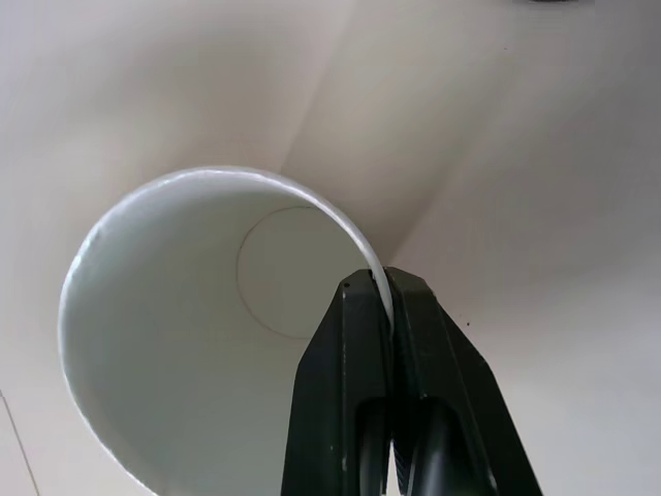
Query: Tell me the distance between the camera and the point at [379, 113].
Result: 5.9 inches, roughly.
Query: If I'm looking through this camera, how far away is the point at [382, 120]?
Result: Roughly 5.9 inches.
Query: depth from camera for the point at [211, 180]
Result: The point at [211, 180] sits about 3.0 inches away.
